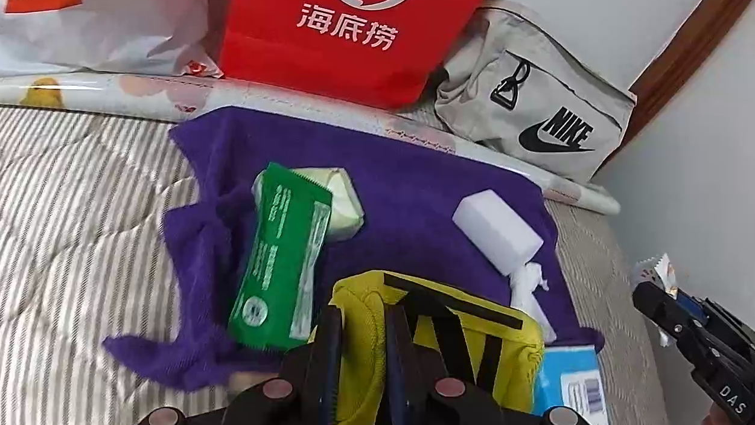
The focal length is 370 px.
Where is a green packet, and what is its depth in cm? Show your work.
Location: (281, 261)
Edges: (250, 253), (315, 266)
Apparent size = √((315 − 250)² + (266 − 253)²) = 66 px
True size ≈ 4.4 cm
Distance = focal length × true size / apparent size = 370 × 4.4 / 66 = 24.7 cm
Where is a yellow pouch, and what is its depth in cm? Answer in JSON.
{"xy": [457, 346], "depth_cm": 13.1}
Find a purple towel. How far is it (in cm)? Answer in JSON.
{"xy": [415, 201], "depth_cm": 35.0}
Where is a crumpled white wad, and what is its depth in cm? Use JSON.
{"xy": [529, 279], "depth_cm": 32.9}
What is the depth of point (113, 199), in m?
0.233
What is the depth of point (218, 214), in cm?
21.5
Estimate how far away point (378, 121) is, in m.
0.343
